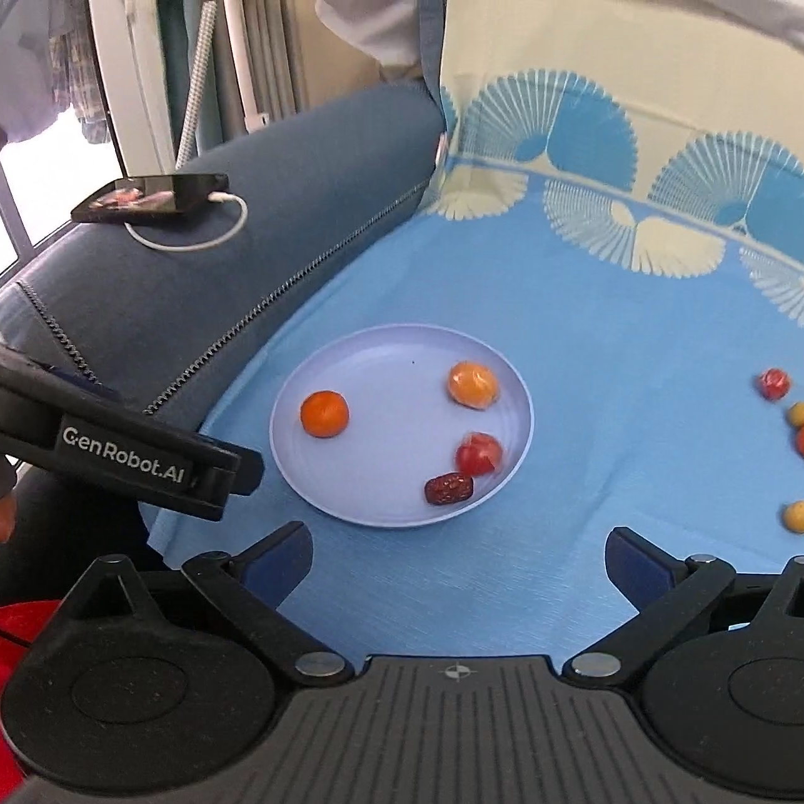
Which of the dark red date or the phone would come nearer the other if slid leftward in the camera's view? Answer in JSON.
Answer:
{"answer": "the dark red date"}
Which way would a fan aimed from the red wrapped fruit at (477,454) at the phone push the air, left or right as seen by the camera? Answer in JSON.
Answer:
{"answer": "left"}
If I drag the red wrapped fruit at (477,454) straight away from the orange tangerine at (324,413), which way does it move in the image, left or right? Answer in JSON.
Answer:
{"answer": "right"}
